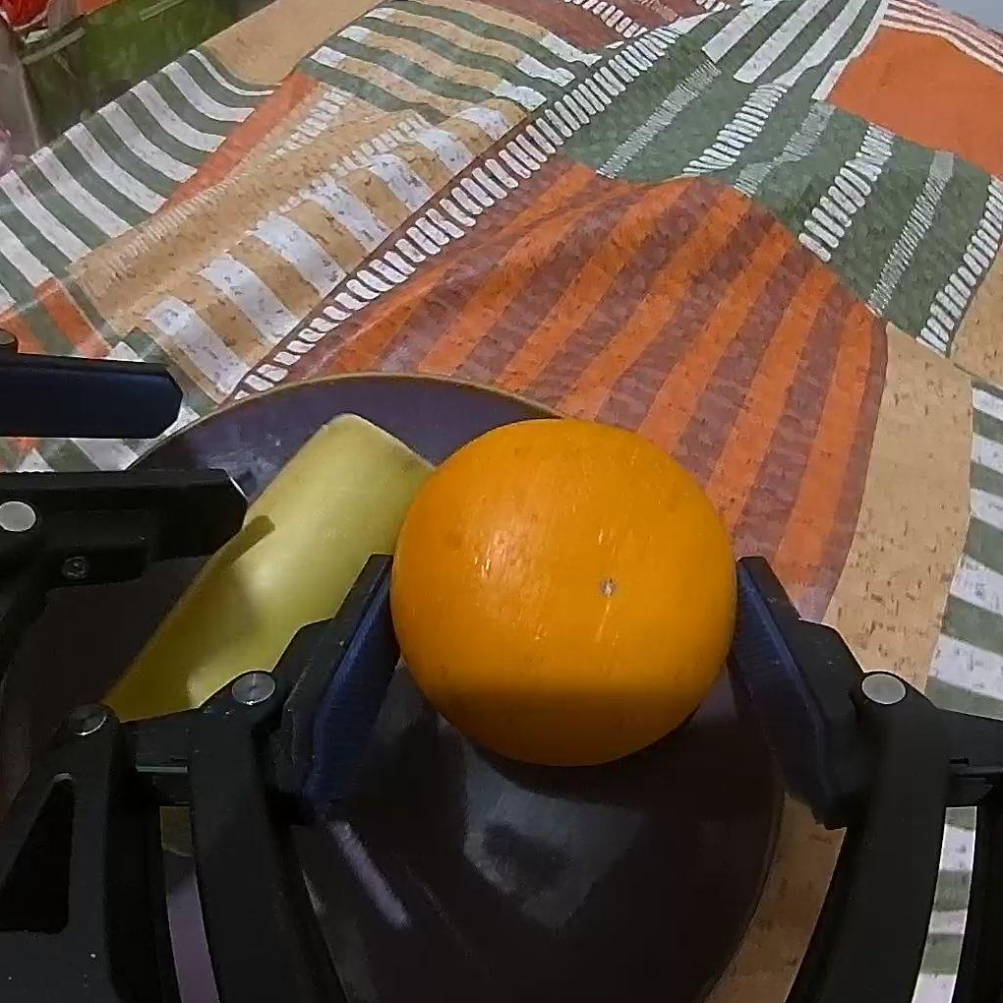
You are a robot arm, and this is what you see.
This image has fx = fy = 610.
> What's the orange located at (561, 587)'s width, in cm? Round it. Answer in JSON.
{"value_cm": 6}
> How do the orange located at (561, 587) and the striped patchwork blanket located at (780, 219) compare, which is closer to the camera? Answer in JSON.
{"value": "orange"}
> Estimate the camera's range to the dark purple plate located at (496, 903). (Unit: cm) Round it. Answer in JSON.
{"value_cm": 9}
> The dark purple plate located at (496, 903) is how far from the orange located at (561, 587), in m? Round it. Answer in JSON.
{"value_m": 0.07}
